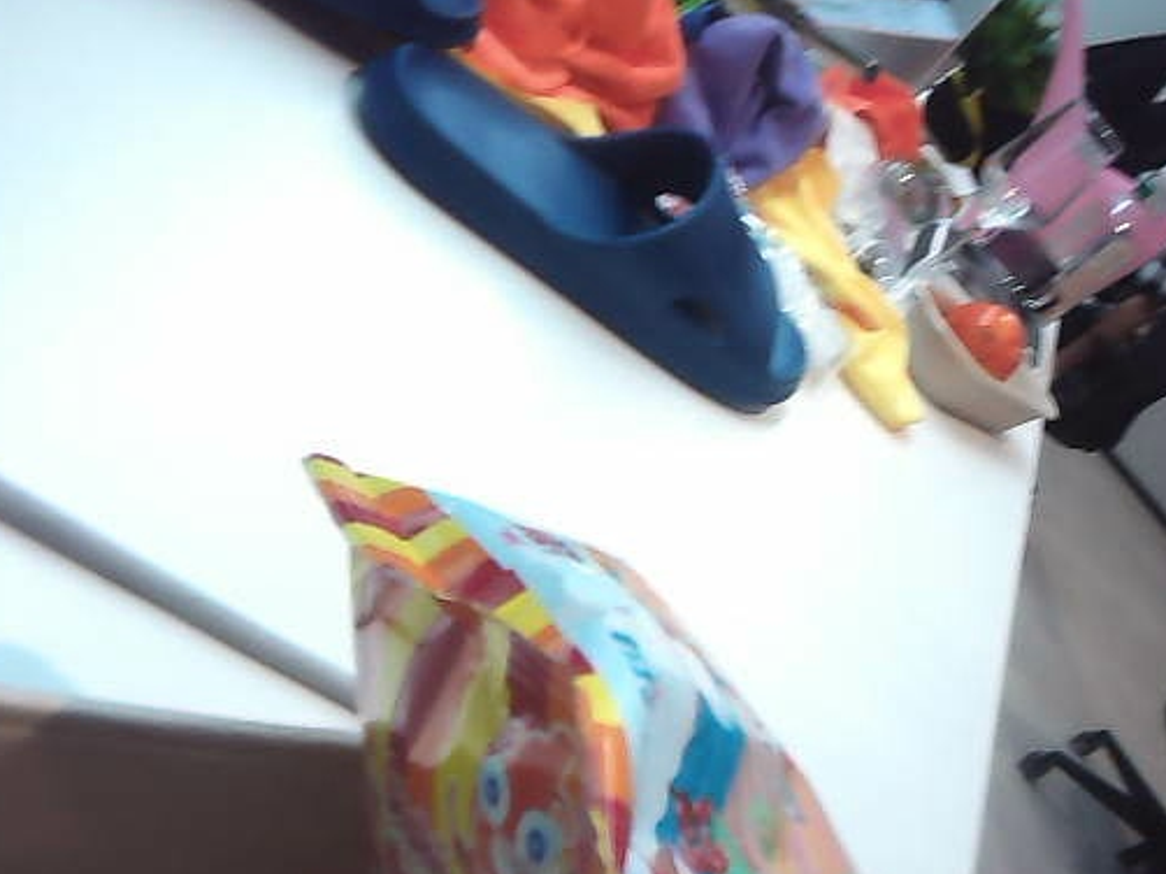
* **the blue slipper at [577, 210] length estimate (cm):** 26.1
